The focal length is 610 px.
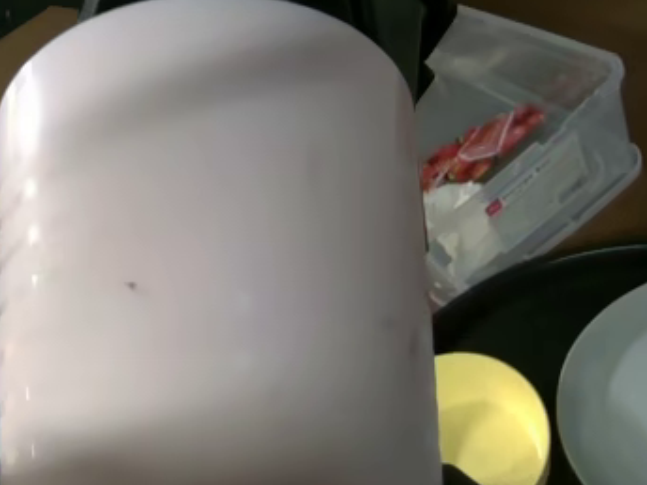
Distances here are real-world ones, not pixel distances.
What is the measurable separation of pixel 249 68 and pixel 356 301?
3.2 centimetres

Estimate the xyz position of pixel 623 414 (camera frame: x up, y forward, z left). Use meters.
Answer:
(-0.108, 0.416, -0.184)

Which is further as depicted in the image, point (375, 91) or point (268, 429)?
point (375, 91)

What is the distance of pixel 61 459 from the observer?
0.07 m

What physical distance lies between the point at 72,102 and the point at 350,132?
0.04m

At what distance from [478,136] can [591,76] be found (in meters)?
0.13

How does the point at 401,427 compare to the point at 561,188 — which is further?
the point at 561,188

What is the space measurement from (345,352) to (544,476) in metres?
0.36

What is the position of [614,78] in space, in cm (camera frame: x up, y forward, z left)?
(10.8, 44.8, -18.7)

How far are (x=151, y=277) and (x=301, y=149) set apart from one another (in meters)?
0.03

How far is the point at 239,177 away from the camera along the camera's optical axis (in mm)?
73

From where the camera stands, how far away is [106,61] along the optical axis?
7.6 cm

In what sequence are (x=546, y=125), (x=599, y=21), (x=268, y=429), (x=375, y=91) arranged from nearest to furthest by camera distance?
(x=268, y=429)
(x=375, y=91)
(x=546, y=125)
(x=599, y=21)

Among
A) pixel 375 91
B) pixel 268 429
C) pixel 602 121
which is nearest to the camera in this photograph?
pixel 268 429

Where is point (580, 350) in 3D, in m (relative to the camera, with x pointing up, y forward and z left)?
(-0.072, 0.436, -0.166)

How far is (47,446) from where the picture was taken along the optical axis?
67mm

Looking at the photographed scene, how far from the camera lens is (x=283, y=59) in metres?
0.08

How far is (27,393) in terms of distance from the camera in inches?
2.75

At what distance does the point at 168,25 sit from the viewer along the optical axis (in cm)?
7.7

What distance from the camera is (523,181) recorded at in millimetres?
460

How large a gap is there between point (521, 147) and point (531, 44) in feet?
0.32

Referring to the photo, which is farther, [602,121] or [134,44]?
[602,121]

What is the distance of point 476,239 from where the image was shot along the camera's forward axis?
0.49 meters
